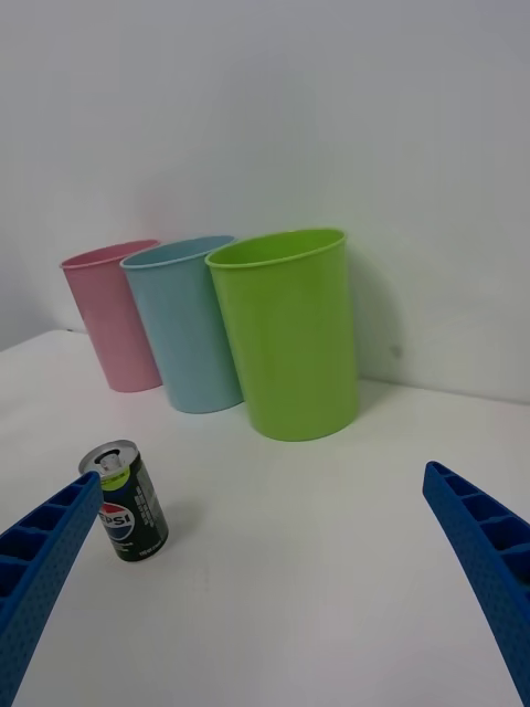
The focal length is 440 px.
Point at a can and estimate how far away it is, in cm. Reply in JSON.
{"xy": [126, 503], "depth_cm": 37.4}
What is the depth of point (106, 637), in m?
0.338
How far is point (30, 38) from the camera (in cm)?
73.2
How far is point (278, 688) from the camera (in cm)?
28.4
